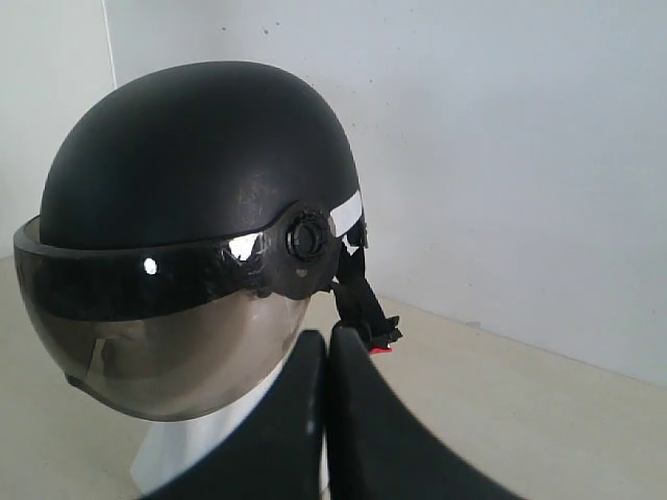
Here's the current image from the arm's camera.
How far away does pixel 485,278 sit from the point where this was shot?
Answer:
30.4 inches
Taking 20 inches as the threshold, is pixel 458,352 beyond it from the camera? Write 1 for yes and 0 for no.
Answer:
1
Along the viewing direction, how far away is pixel 600,98?
Answer:
23.7 inches
How far into the scene is pixel 418,460, counting from the camera?
Answer:
2.7 inches
